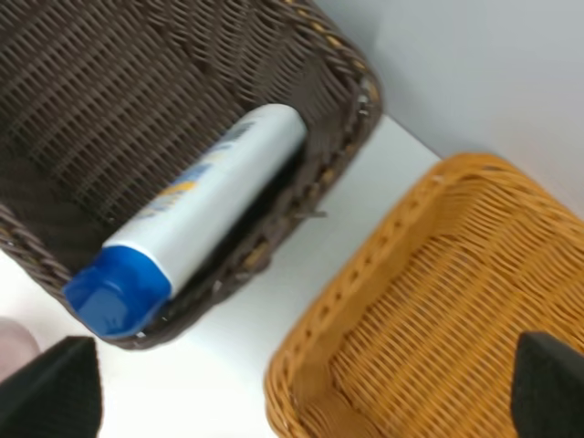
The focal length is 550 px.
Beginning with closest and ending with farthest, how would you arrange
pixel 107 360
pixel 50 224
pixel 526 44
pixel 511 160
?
1. pixel 526 44
2. pixel 50 224
3. pixel 511 160
4. pixel 107 360

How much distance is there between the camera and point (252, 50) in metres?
0.333

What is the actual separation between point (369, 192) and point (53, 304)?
218mm

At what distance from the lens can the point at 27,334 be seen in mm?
327

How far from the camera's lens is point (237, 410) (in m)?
0.350

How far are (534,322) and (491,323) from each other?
28 millimetres

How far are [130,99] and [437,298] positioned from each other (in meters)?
0.240

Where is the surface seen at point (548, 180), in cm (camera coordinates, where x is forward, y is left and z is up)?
(31.2, -14.5, 2.3)

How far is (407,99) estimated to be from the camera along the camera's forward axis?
349 mm

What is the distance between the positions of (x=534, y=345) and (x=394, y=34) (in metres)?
0.234

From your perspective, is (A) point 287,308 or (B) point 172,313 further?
(A) point 287,308

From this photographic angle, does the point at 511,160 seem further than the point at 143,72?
No

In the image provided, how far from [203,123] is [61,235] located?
0.124m

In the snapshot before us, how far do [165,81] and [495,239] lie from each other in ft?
0.779

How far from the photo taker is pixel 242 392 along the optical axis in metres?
0.352

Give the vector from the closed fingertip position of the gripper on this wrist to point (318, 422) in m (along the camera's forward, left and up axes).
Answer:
(0.173, -0.010, -0.076)

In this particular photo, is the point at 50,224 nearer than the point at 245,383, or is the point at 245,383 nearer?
the point at 50,224

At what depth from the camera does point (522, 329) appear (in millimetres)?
355

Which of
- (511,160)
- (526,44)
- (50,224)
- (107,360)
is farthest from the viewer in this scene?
(107,360)

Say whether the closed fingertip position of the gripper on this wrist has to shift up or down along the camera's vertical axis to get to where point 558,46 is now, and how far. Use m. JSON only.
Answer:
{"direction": "up", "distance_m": 0.104}

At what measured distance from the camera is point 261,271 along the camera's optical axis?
0.269 metres

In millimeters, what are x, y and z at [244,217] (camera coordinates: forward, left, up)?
(294, 25, 2)

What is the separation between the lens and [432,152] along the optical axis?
38.1cm

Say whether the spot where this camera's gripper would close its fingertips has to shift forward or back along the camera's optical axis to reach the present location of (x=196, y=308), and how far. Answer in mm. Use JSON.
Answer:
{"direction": "forward", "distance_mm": 140}

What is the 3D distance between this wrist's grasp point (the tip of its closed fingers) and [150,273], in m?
0.126

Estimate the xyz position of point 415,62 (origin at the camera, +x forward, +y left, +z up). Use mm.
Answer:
(312, -70, 90)

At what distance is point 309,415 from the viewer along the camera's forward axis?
0.958 feet
